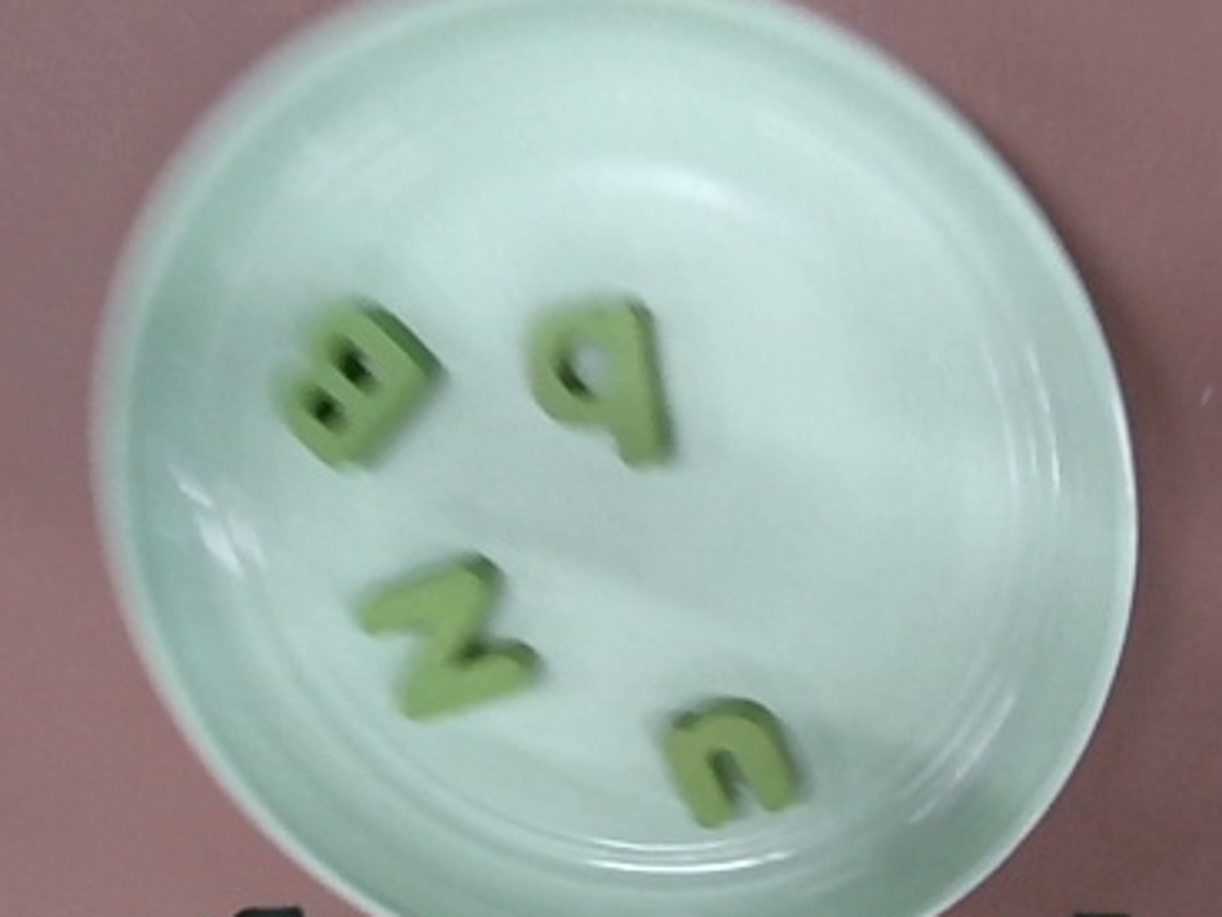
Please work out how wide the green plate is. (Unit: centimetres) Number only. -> 19.8
